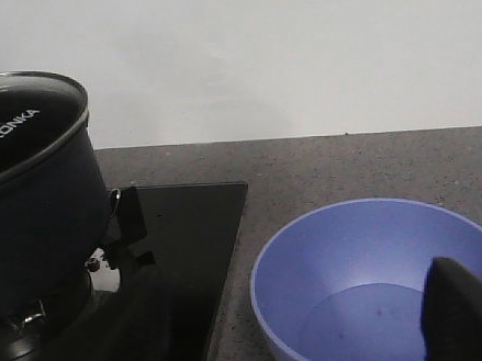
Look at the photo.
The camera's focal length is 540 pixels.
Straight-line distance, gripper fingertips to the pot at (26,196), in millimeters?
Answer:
Around 234 millimeters to the pot at (26,196).
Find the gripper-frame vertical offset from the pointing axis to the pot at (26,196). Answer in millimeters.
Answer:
In the gripper frame, the vertical correction needed to align with the pot at (26,196) is 56 millimeters down.
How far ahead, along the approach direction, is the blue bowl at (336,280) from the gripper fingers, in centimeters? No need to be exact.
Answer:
Approximately 23 centimeters.
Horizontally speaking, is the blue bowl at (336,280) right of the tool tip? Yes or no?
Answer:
yes
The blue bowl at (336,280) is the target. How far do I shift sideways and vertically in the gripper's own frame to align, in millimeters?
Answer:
It's 28 millimeters to the right and 147 millimeters down.
